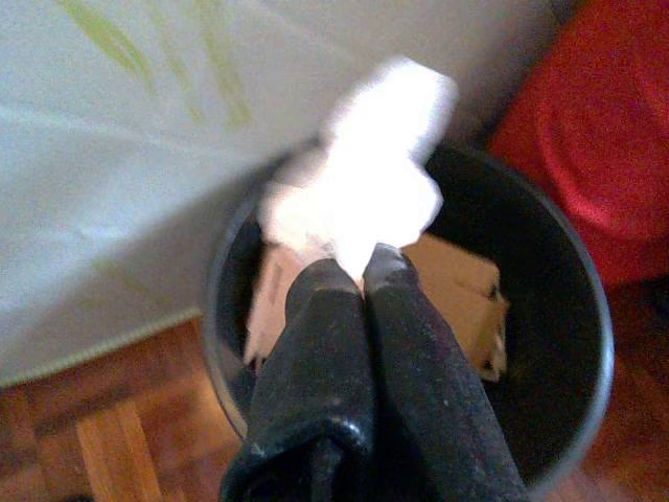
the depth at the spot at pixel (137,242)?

About 35.9 cm

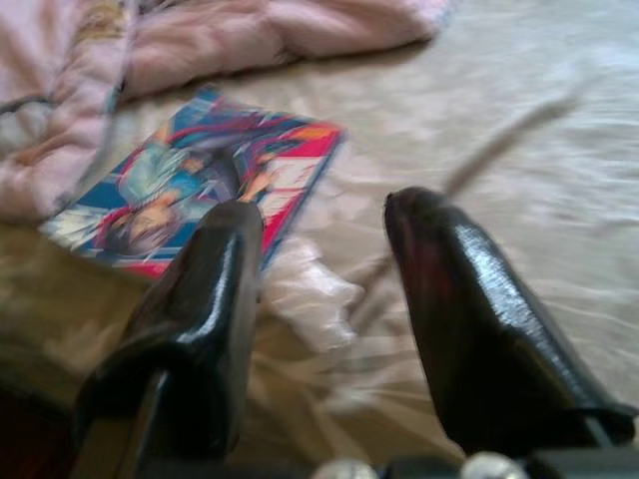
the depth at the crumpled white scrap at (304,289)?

About 23.2 cm

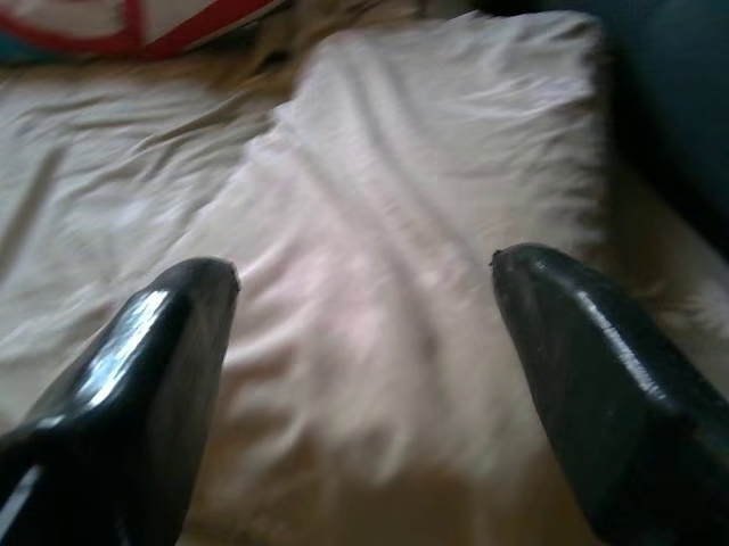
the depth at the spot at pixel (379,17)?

About 72.9 cm

